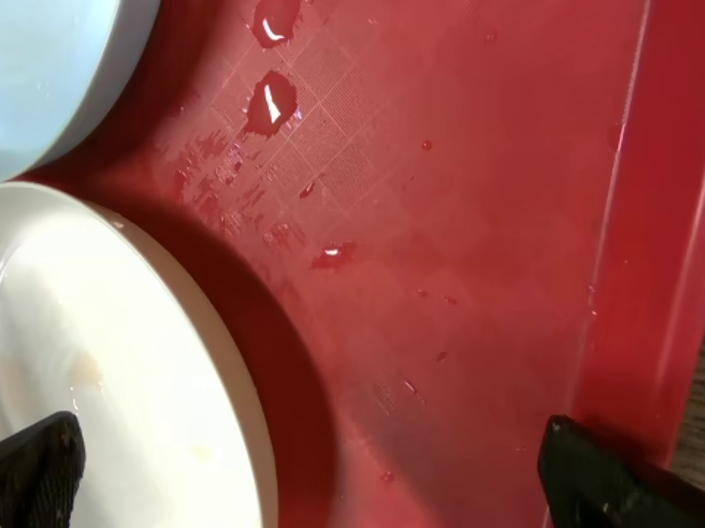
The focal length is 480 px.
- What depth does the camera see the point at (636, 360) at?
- 93 millimetres.
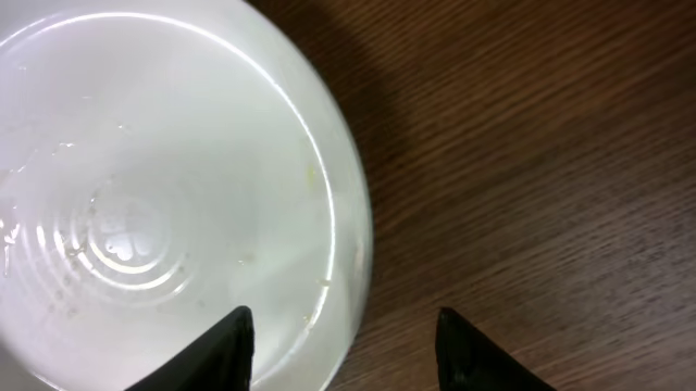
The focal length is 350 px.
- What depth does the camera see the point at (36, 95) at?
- 133 millimetres.
